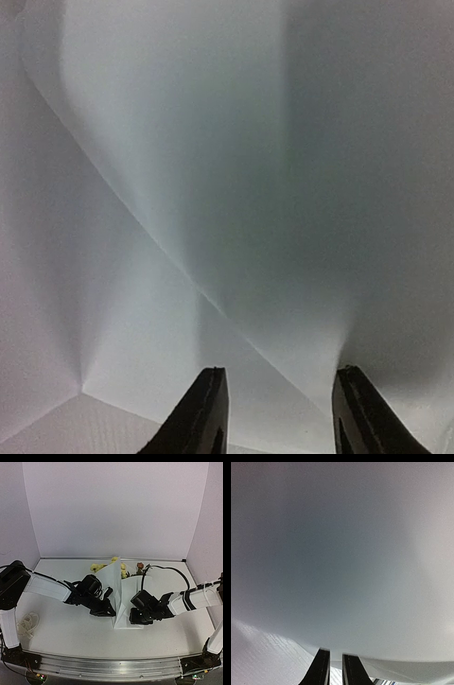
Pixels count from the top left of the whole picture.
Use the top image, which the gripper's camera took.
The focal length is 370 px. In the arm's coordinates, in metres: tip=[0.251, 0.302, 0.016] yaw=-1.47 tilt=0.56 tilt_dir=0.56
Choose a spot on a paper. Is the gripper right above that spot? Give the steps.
Paper: at (297, 157)
Where the gripper would land: (303, 355)
Gap right in the image ~ 0.000 m
Gap up in the image ~ 0.065 m
Image right, in the arm's axes = (cos(yaw), sin(yaw)) = (cos(-1.47), sin(-1.47)) = (0.101, -0.995)
Image up, in the arm's axes = (-sin(yaw), cos(yaw)) = (0.995, 0.101)
Move = gap right * image right + gap up * image up = 0.000 * (0.101, -0.995) + 0.065 * (0.995, 0.101) = (0.065, 0.007) m
Target = tip + move = (0.251, 0.302) + (0.065, 0.007) = (0.316, 0.309) m
Distance to move = sqrt(0.065**2 + 0.007**2) = 0.065 m
Lined up (within 0.02 m)? 0.065 >= 0.02, so no
